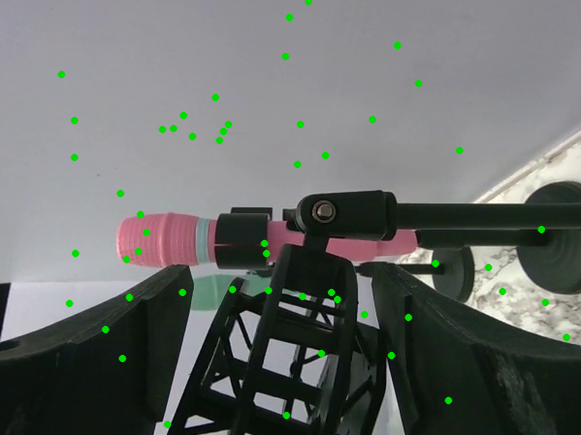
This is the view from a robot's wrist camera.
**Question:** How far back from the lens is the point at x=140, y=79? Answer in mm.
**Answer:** 303 millimetres

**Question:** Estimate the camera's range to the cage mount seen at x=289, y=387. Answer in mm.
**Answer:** 118 millimetres

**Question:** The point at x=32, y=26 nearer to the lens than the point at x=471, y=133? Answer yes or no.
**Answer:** Yes

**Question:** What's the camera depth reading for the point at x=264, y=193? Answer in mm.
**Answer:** 521 millimetres

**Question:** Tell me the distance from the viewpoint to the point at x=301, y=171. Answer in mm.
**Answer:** 456 millimetres

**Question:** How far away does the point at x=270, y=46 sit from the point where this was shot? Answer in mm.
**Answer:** 272 millimetres

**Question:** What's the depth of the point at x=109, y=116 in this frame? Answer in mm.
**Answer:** 351 millimetres

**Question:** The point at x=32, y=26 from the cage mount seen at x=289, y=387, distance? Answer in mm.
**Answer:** 283 millimetres

